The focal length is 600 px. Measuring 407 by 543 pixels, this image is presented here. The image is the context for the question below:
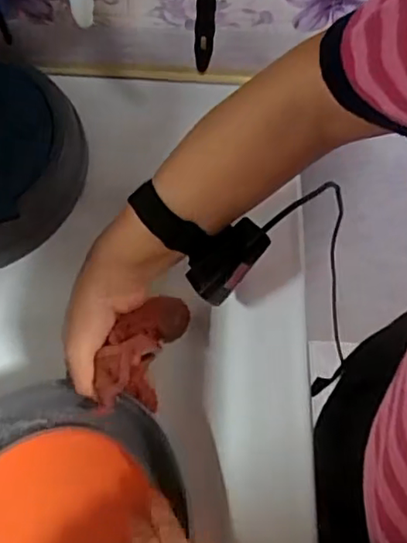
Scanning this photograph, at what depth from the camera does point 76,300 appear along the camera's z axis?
477 mm

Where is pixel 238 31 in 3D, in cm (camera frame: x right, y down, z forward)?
(3.5, -23.9, 57.0)

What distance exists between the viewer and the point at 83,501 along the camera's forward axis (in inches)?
19.50

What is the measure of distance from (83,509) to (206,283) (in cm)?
20.4

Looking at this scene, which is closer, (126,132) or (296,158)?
(296,158)

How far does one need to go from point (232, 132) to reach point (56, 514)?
0.33 meters

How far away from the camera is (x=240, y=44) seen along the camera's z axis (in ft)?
1.91

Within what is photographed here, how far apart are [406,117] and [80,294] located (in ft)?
0.91

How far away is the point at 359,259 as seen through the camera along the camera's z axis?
966 millimetres

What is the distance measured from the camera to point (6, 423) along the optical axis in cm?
53.3

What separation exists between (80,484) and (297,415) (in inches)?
7.25

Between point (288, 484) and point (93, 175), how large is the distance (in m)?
0.31

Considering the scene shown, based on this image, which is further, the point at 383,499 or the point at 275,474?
the point at 275,474

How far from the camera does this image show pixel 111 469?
19.63 inches

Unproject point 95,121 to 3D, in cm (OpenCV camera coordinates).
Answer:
(-11.0, -15.3, 58.3)

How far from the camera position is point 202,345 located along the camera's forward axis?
1.838ft

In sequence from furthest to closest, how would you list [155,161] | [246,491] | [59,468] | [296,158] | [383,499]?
[155,161]
[59,468]
[246,491]
[296,158]
[383,499]

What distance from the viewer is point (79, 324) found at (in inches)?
18.91

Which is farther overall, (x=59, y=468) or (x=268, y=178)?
(x=59, y=468)

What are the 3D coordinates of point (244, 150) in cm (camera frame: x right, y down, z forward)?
(2.7, -8.0, 38.6)

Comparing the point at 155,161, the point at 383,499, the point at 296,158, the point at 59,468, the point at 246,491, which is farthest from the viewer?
the point at 155,161

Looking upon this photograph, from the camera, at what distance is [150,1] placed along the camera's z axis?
0.54 meters

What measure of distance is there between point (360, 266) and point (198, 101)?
0.50 m
